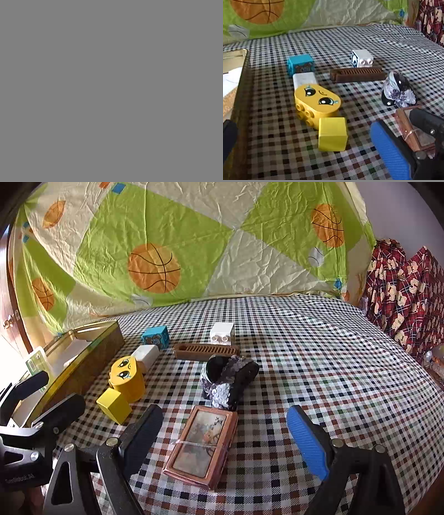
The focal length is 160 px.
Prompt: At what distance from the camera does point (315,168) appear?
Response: The estimated depth of point (315,168) from the camera is 14.8 cm.

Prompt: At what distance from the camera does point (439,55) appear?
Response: The estimated depth of point (439,55) from the camera is 40.2 cm.

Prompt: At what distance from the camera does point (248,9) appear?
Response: The estimated depth of point (248,9) from the camera is 34.5 cm.

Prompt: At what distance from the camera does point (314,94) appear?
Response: The estimated depth of point (314,94) from the camera is 19.4 cm.

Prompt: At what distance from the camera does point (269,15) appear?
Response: The estimated depth of point (269,15) from the camera is 38.4 cm.

